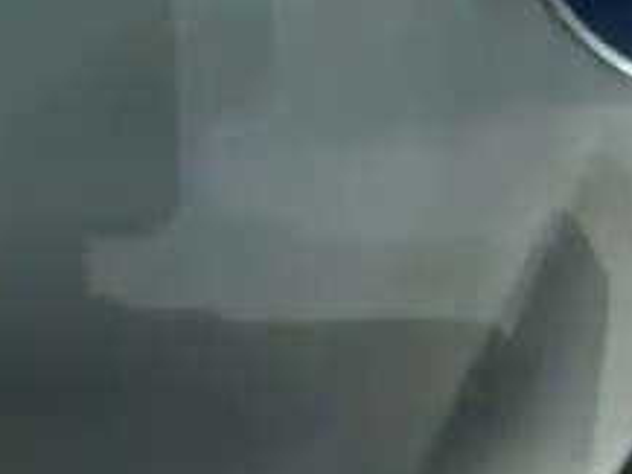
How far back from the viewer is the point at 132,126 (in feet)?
0.47

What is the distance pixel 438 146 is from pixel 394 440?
0.04m

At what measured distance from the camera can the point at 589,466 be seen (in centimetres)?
13.8

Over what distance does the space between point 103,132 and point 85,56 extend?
1.3 centimetres

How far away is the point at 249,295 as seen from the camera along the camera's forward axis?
0.460 ft

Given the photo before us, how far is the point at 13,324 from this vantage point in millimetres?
136

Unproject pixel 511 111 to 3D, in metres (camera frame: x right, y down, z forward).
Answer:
(0.030, -0.019, 0.149)

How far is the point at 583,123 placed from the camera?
15.0cm

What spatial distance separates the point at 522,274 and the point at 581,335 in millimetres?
12

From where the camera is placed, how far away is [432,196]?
145 mm

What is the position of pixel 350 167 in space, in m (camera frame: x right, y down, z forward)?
(0.005, -0.011, 0.145)

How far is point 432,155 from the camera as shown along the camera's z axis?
147 millimetres

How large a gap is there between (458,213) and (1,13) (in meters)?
0.08

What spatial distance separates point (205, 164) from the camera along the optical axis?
14.4 cm

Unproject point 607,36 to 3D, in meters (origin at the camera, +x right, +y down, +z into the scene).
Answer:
(0.045, -0.031, 0.150)

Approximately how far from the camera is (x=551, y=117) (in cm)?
15.0

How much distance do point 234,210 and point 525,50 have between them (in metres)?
0.05

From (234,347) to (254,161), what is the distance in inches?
1.12
